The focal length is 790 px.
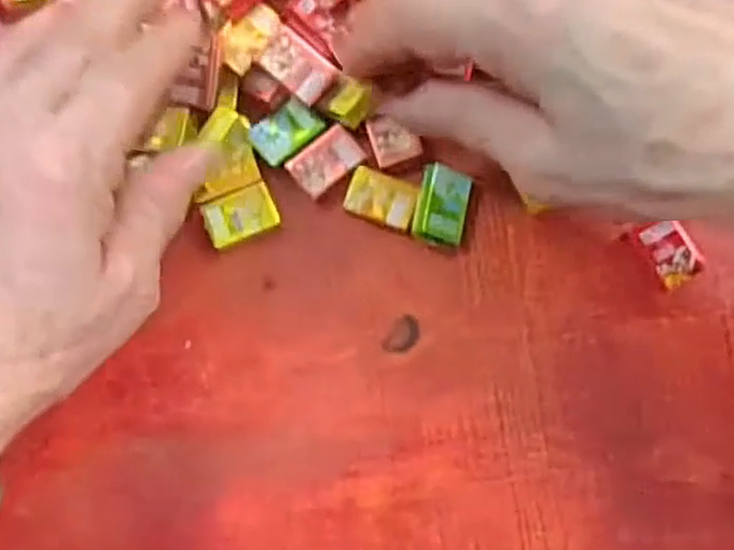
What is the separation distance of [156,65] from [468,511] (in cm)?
17.8

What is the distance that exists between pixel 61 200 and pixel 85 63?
0.047 metres

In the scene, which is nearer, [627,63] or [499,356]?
[627,63]

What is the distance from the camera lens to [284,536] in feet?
0.880

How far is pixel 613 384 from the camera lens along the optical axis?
0.904 ft

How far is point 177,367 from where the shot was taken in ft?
0.916

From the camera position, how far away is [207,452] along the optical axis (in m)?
0.276

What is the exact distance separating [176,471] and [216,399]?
0.030m

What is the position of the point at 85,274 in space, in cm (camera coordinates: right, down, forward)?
(-7.8, 0.0, 21.5)

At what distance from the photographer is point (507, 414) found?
275mm

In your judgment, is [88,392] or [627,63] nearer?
[627,63]

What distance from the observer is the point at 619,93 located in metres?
0.192

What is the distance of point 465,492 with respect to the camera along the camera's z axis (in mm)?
270

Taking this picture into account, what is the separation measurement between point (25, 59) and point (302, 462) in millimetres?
155

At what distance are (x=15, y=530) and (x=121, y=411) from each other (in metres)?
0.056

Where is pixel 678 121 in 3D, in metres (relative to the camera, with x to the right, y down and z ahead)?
(0.073, -0.035, 0.189)

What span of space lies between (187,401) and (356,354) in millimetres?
63

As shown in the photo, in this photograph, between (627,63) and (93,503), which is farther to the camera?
(93,503)

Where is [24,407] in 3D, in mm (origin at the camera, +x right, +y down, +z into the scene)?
(-93, 36, 209)

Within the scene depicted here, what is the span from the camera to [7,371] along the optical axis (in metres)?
0.204

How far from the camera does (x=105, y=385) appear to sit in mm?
278
